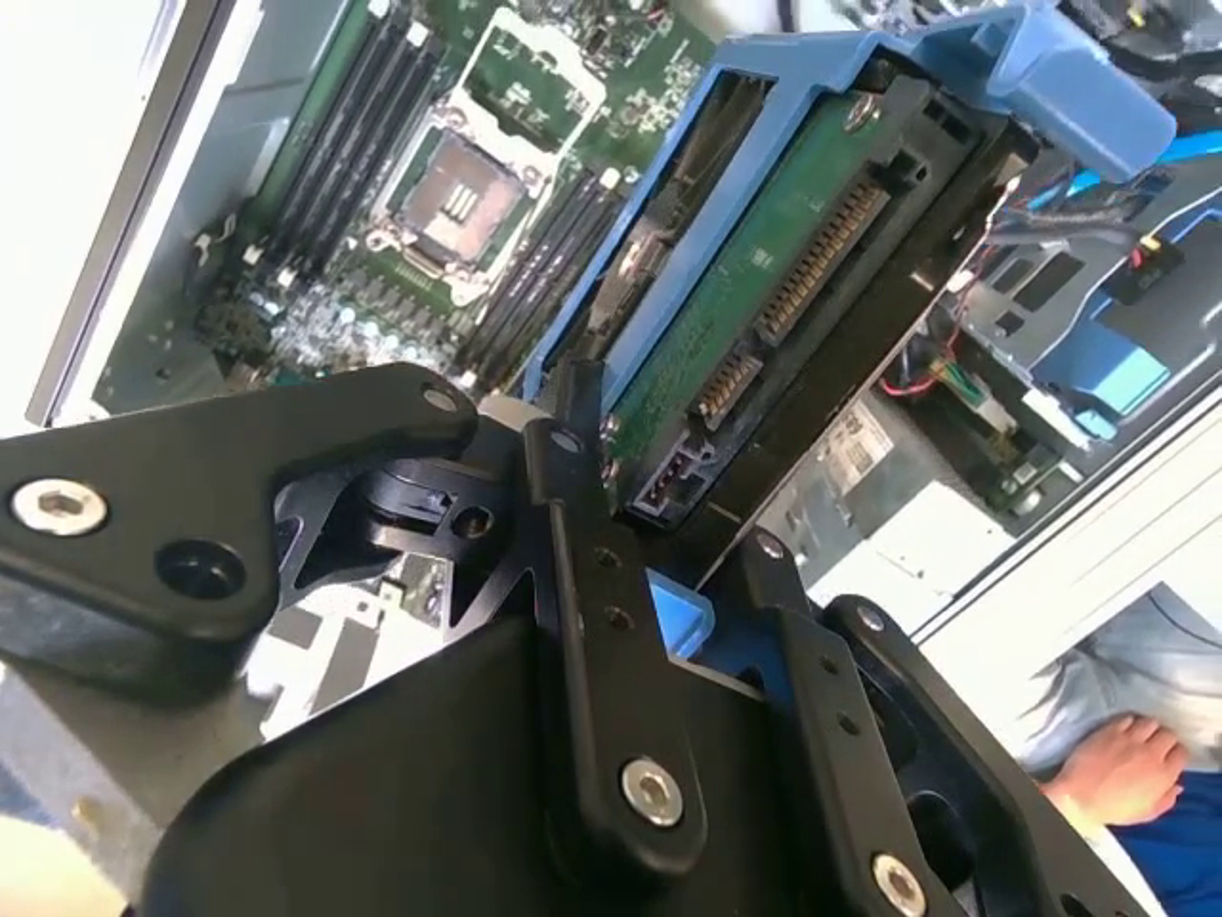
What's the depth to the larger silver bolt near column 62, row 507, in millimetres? around 65 millimetres
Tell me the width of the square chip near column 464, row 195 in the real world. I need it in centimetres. around 4.9 centimetres
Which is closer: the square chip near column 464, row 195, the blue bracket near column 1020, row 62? the blue bracket
